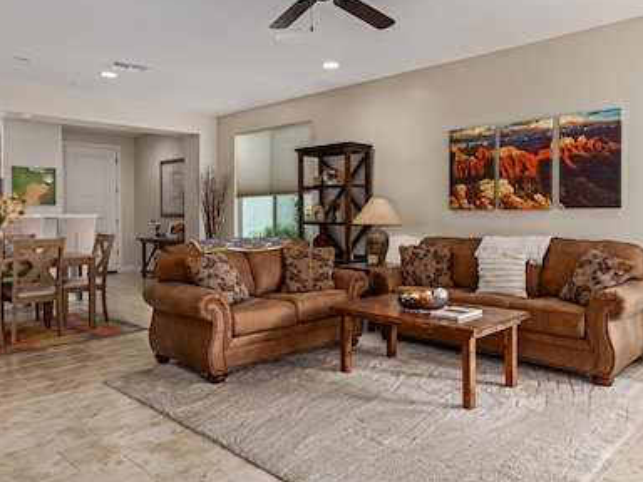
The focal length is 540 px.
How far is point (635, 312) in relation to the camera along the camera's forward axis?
3.63 meters

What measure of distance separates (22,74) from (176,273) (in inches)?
135

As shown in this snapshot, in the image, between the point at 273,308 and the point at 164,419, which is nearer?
the point at 164,419

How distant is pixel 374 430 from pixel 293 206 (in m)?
4.72

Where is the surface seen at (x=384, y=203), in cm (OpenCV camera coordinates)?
(69, -41, 574)

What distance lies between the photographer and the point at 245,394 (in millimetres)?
3542

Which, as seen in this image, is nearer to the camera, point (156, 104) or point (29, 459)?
point (29, 459)

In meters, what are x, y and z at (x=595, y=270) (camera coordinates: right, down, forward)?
(1.99, 0.21, 3.76)

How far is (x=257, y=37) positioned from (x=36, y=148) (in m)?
5.01

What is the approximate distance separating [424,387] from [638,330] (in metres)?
1.68

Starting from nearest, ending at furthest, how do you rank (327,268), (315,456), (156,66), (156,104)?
(315,456)
(327,268)
(156,66)
(156,104)

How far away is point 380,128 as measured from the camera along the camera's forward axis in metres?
6.07

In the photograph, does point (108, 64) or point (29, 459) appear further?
point (108, 64)

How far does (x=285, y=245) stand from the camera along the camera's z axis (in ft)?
16.6

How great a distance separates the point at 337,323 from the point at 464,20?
2697mm

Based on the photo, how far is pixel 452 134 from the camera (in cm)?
535

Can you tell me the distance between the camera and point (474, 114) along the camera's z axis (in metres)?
5.17

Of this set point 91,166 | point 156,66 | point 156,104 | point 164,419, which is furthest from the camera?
point 91,166

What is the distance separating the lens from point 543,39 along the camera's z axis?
457 centimetres

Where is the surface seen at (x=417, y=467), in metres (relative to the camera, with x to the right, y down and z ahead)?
(0.45, 1.04, 2.49)

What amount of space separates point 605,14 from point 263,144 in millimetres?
4970

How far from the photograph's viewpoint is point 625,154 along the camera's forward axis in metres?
4.16

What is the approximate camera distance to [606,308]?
3392mm
